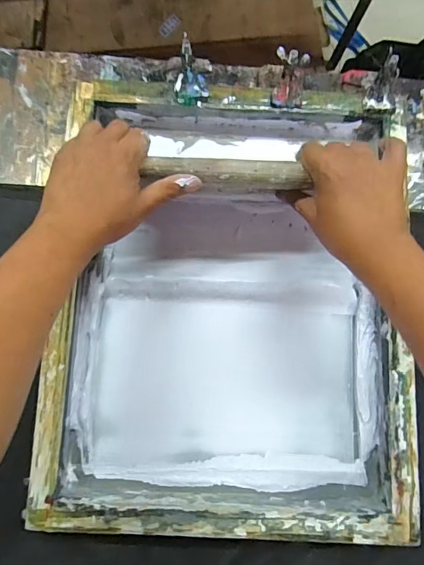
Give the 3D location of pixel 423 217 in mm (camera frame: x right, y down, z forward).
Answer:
(270, -83, 526)

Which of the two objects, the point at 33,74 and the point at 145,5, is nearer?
the point at 33,74

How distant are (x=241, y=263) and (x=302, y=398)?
0.581 ft

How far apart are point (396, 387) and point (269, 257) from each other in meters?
0.20

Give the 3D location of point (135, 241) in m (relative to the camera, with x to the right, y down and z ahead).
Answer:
(-0.094, -0.050, 0.511)

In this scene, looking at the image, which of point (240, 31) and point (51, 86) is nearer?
point (51, 86)

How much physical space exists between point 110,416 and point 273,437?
19.0 cm

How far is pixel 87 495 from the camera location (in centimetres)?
44.6

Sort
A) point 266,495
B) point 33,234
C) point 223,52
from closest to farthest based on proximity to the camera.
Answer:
point 33,234 → point 266,495 → point 223,52

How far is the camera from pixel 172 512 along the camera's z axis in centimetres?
42.6

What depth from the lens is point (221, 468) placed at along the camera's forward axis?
0.47 meters

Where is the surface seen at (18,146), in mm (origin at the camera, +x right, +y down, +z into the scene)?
(-253, -178, 540)

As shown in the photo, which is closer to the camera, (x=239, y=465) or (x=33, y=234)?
(x=33, y=234)

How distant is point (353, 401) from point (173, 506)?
0.765ft

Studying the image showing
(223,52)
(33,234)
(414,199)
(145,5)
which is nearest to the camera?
(33,234)

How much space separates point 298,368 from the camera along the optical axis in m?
0.49

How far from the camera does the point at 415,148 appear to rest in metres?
0.55

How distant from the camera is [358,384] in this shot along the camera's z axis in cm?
47.9

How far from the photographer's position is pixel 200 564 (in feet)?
1.47

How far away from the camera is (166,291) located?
49.0 centimetres

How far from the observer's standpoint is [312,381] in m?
0.49

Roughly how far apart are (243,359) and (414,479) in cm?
21.9

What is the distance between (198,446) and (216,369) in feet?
0.29
